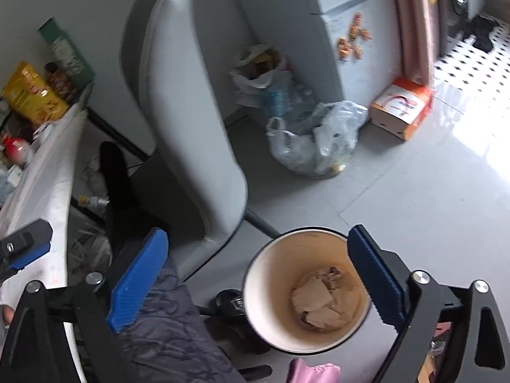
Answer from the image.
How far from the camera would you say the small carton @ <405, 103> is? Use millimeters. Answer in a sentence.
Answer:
The camera is separated from the small carton @ <405, 103> by 877 millimeters.
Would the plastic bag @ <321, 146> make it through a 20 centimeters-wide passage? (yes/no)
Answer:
no
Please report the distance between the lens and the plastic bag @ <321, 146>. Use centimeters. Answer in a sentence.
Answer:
From the lens, the plastic bag @ <321, 146> is about 81.7 centimeters away.
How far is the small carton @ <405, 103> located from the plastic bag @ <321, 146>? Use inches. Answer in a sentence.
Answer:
Measured point to point, the small carton @ <405, 103> and the plastic bag @ <321, 146> are 18.0 inches apart.
